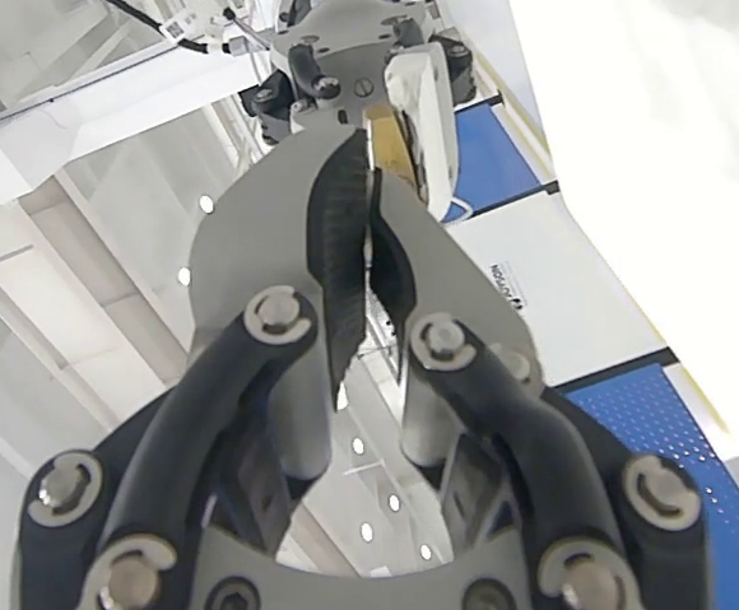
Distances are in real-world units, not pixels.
measured distance the point at (x=581, y=177) to the point at (x=190, y=550): 69 cm.
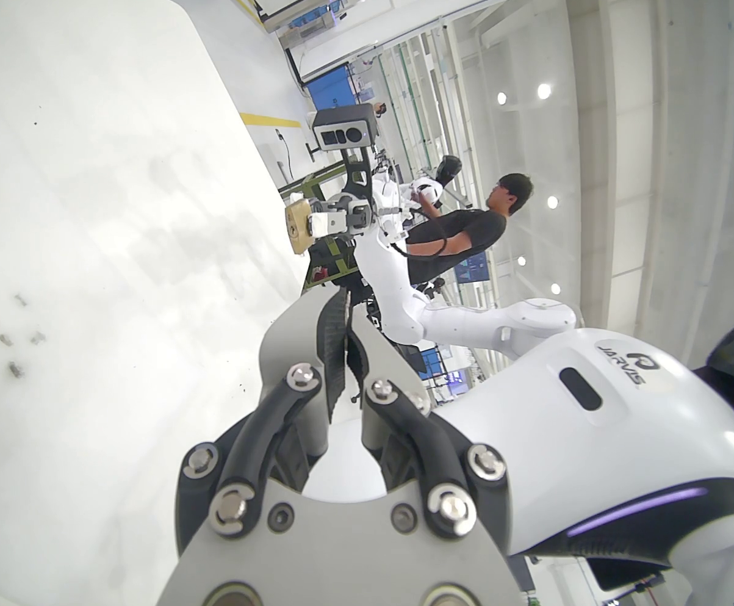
measured distance the point at (x=650, y=543) to the point at (x=250, y=79): 398 cm.
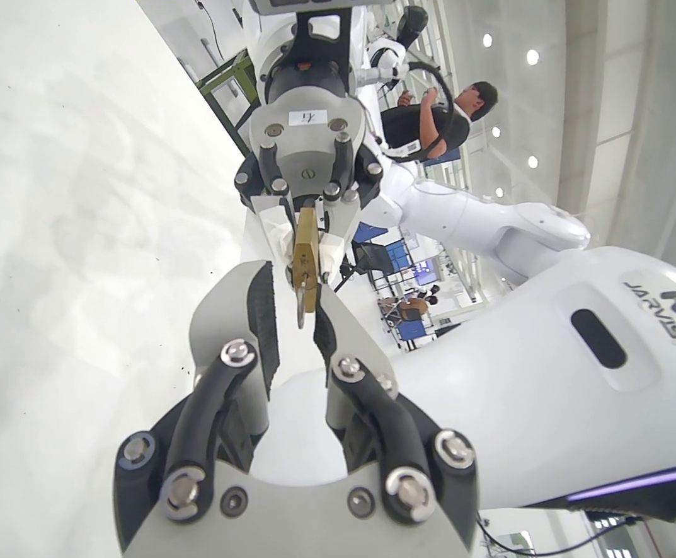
measured distance the point at (x=615, y=294) to the point at (x=178, y=74): 71 cm.
